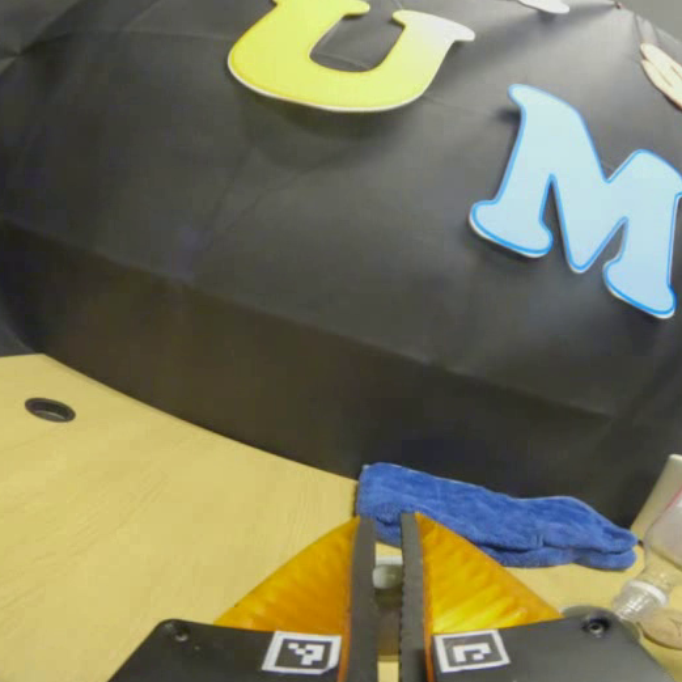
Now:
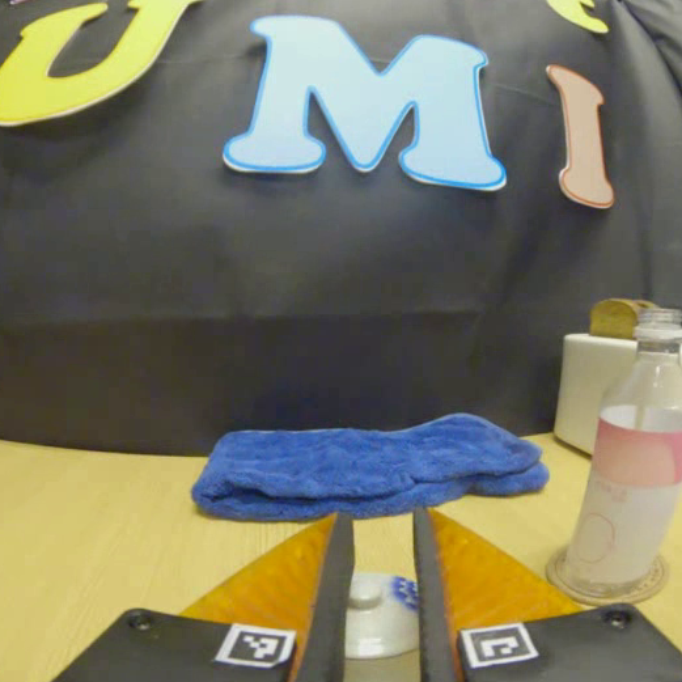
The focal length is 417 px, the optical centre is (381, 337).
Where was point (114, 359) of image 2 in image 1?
[296, 363]
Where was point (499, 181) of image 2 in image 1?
[669, 311]
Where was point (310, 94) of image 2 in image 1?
[550, 182]
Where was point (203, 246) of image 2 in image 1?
[425, 291]
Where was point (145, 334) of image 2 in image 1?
[340, 351]
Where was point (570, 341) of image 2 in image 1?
[673, 459]
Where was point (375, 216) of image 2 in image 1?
[570, 312]
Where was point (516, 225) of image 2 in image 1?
[665, 352]
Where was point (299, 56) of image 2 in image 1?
[545, 138]
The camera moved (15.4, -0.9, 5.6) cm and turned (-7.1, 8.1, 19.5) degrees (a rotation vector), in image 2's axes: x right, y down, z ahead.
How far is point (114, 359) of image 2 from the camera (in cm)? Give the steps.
Match in image 1: (296, 363)
Lens distortion: too large to triangulate
Depth by eye: about 42.3 cm
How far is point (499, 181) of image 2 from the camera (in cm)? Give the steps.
Match in image 1: (669, 311)
Lens distortion: too large to triangulate
Depth by eye: about 53.5 cm
